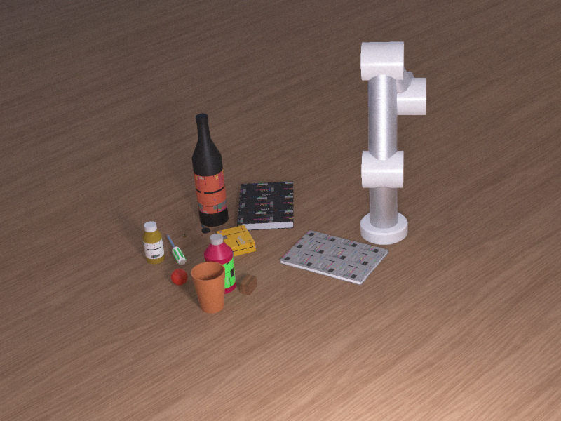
In this picture, how far from the camera is the block at 248,284, in m? Roughly is fine. Answer in a sentence.
=> The block at 248,284 has a depth from the camera of 2.3 metres.
In this picture, how far from the camera is the ball at 179,276, in m? Roughly is fine. Answer in a sentence.
=> The ball at 179,276 has a depth from the camera of 2.3 metres.
In this picture, how far from the camera is the screwdriver at 177,253, in m? Roughly is fine. Answer in a sentence.
=> The screwdriver at 177,253 has a depth from the camera of 2.4 metres.
In this picture, how far from the camera is the point at 205,296, in m? Roughly is fine. Answer in a sentence.
=> The point at 205,296 has a depth from the camera of 2.2 metres.
In this picture, how far from the camera is the book at 334,257, in m? Roughly is fine. Answer in a sentence.
=> The book at 334,257 has a depth from the camera of 2.4 metres.
In this picture, how far from the camera is the point at 124,235, in m? Roughly is fine. Answer in a sentence.
=> The point at 124,235 has a depth from the camera of 2.6 metres.
What's the distance to the point at 177,321 from the camera position, in m? Roughly is fine. Answer in a sentence.
=> The z-distance from the camera to the point at 177,321 is 2.2 metres.
